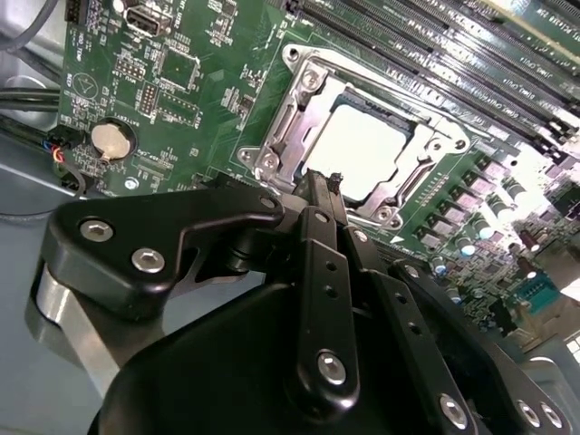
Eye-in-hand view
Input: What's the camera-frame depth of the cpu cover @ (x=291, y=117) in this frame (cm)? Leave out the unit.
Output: 17.1
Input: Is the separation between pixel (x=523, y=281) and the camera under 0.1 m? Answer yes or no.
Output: No.
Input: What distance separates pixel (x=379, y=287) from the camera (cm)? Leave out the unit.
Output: 9.4
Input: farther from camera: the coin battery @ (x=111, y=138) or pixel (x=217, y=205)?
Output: coin battery @ (x=111, y=138)
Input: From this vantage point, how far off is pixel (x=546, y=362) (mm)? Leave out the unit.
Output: 208
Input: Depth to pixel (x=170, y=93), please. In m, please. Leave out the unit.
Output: 0.174
